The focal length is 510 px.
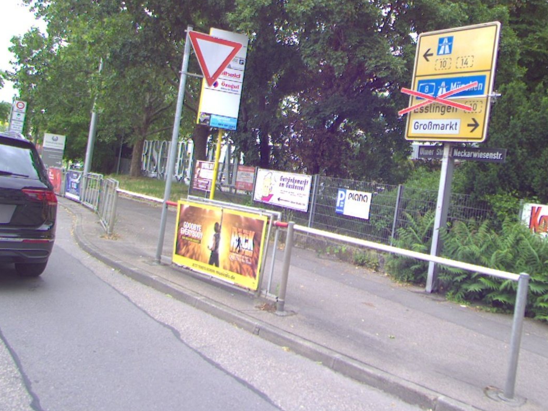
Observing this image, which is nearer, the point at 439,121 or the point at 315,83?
the point at 439,121

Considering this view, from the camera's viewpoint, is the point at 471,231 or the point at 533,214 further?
the point at 471,231

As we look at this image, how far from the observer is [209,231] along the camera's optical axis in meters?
6.85

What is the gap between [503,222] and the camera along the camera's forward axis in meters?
7.74

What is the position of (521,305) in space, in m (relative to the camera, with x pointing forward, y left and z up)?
(6.91, -3.43, -1.34)

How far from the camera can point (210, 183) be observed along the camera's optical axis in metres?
15.6

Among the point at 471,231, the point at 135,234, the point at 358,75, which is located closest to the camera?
the point at 471,231

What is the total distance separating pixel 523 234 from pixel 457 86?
2.40m

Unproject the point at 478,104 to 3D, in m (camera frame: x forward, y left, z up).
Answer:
(7.41, -3.07, 1.46)

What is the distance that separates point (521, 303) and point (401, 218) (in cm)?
314

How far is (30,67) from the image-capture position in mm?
28827

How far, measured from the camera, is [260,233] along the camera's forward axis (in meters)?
6.11

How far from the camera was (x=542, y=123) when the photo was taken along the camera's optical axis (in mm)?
7674

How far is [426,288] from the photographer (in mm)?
8407

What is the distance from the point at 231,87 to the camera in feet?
46.1

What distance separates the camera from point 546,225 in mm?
6999

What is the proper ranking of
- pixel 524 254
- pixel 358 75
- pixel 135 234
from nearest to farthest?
pixel 524 254
pixel 135 234
pixel 358 75

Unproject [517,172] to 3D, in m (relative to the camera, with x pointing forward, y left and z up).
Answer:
(7.95, -3.93, 0.51)

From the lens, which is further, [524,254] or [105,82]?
[105,82]

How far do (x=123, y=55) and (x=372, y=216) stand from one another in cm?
1088

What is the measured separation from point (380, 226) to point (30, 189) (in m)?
6.28

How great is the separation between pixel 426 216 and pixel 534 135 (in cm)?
224

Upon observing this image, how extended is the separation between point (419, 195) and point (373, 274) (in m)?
1.63
